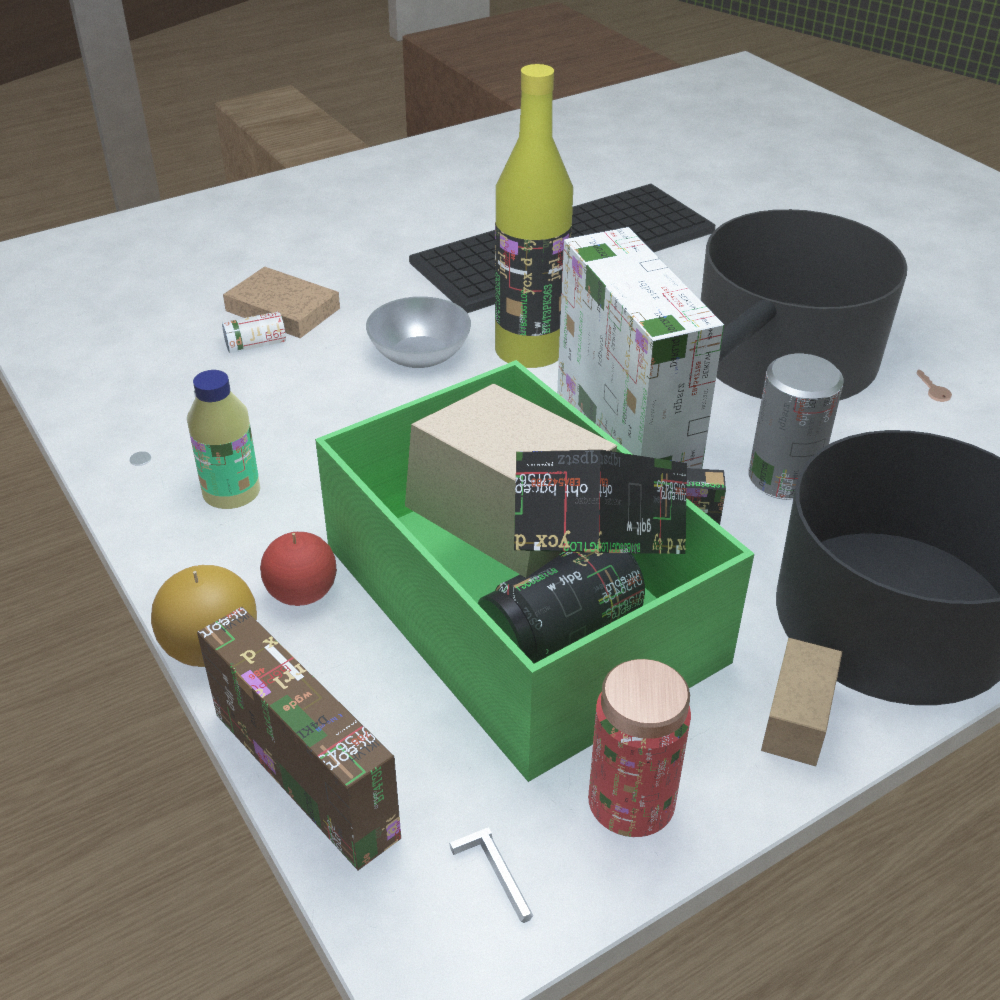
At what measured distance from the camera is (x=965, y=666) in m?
0.888

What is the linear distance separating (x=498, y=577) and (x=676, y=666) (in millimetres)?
189

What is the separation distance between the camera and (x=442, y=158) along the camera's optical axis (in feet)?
5.349

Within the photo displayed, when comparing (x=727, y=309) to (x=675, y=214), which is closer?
(x=727, y=309)

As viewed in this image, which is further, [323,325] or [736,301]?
[323,325]

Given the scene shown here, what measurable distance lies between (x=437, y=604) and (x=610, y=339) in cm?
28.2

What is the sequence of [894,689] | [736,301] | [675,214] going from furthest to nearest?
1. [675,214]
2. [736,301]
3. [894,689]

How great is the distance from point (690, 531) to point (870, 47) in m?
3.601

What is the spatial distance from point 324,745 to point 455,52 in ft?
5.496

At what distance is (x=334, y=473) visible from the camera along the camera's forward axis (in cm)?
96.0

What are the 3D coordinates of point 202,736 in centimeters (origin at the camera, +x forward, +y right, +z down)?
(90.2, -22.5, 17.9)

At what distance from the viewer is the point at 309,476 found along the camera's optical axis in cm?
111.9

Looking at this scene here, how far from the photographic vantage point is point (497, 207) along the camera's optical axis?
1.162 meters

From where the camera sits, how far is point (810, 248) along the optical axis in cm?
130.2

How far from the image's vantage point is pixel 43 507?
2233mm

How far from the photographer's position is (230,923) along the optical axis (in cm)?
160.1

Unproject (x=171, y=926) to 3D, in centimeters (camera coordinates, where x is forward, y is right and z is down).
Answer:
(159.7, -43.9, 57.0)
